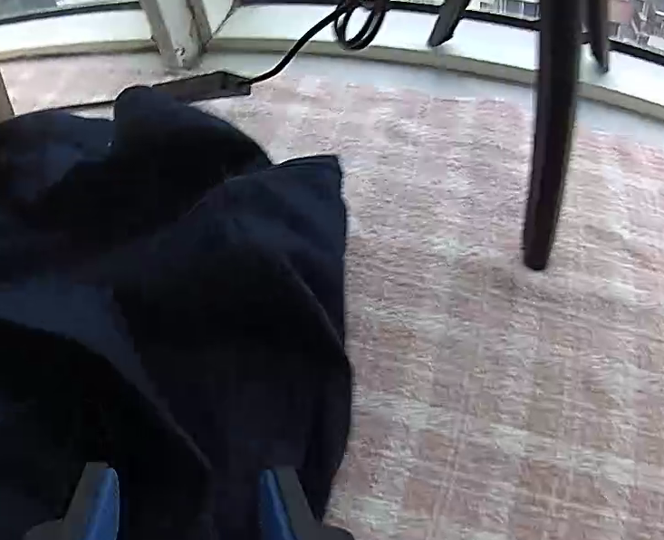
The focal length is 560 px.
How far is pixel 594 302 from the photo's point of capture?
0.752 feet

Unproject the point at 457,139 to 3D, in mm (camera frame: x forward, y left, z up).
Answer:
(298, -71, 72)

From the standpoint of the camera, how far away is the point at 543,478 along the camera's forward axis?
0.611 ft

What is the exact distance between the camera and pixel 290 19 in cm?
36.6

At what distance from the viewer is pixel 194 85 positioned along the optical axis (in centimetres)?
34.4

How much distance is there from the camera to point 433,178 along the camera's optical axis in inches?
11.07

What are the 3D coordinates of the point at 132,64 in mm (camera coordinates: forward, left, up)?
(391, 144, 162)

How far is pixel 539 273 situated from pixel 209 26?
0.864 ft

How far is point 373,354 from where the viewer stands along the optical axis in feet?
0.734

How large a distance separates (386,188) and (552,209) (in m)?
0.091

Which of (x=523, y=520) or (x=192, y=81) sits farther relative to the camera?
(x=192, y=81)

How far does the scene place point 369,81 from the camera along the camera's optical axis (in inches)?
13.33

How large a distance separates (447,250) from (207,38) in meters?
0.230

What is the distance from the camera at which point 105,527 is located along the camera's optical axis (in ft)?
0.290

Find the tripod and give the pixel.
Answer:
(553, 30)

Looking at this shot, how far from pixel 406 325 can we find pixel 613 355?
0.303ft

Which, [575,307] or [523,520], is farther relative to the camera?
[575,307]

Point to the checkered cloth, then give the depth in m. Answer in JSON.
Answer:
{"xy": [594, 383], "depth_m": 0.207}

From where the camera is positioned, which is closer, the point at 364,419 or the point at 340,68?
the point at 364,419
